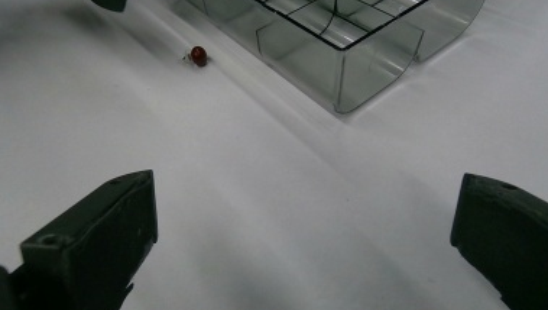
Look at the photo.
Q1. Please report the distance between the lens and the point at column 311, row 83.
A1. 164 mm

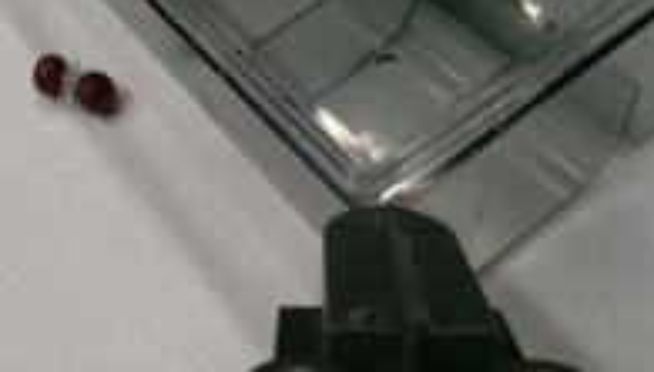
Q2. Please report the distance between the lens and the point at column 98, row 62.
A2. 202 mm

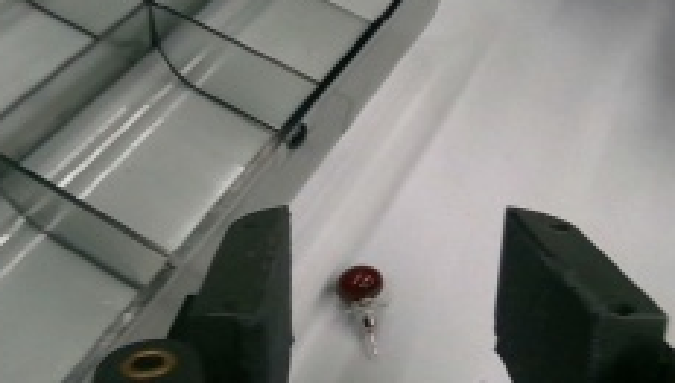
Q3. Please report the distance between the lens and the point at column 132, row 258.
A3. 139 mm

